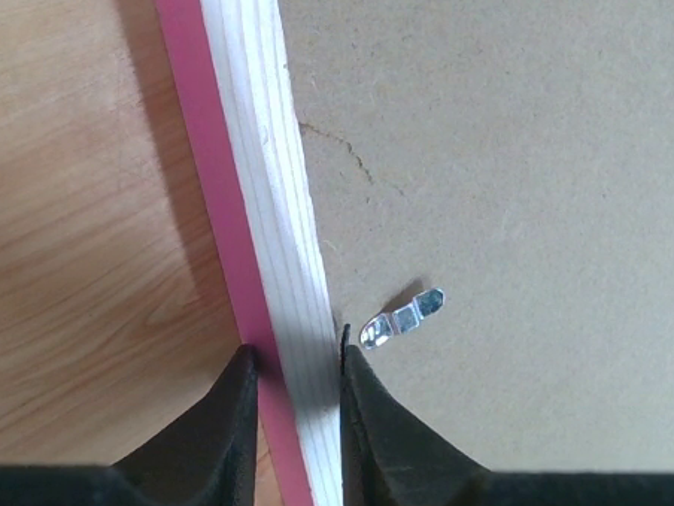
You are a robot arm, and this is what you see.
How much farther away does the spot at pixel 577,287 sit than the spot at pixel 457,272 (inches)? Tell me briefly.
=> It's 1.5 inches deeper.
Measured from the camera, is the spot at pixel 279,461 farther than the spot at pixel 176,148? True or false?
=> true
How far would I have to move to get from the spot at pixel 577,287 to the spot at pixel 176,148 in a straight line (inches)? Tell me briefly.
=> I'd say 5.5 inches.
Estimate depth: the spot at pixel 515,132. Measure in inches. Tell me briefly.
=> 6.6 inches.
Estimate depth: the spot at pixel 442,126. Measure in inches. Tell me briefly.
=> About 6.0 inches from the camera.
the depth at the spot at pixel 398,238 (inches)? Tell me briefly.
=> Around 6.1 inches.
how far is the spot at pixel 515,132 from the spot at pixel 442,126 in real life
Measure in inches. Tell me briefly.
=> About 1.1 inches apart.
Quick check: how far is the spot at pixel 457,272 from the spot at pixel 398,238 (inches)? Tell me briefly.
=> My estimate is 1.0 inches.
